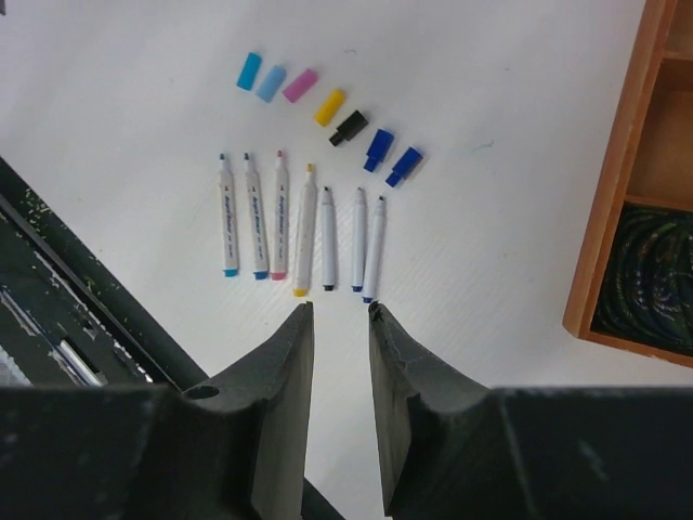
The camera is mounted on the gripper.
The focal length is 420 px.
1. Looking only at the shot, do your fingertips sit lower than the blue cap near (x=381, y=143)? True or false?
True.
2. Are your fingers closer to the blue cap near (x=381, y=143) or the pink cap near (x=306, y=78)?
blue cap
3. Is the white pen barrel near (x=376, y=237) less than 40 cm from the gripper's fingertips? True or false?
True.
